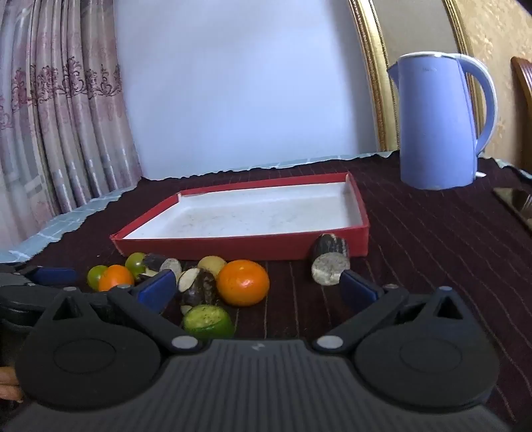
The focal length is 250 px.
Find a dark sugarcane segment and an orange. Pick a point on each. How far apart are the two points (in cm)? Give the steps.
Dark sugarcane segment: at (329, 249), depth: about 19.1 cm
Orange: at (242, 281), depth: about 18.4 cm
Gap across the image: about 7.2 cm
Depth gap = 19.1 - 18.4 = 0.7 cm
Total distance = sqrt(gap across the image^2 + depth gap^2) = sqrt(7.2^2 + 0.7^2) = 7.2 cm
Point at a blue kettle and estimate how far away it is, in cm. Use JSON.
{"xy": [440, 146], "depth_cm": 29.7}
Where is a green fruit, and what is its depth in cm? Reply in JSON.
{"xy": [95, 273], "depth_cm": 22.9}
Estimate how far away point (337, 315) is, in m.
0.16
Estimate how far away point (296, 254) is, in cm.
23.4
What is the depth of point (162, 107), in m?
1.09
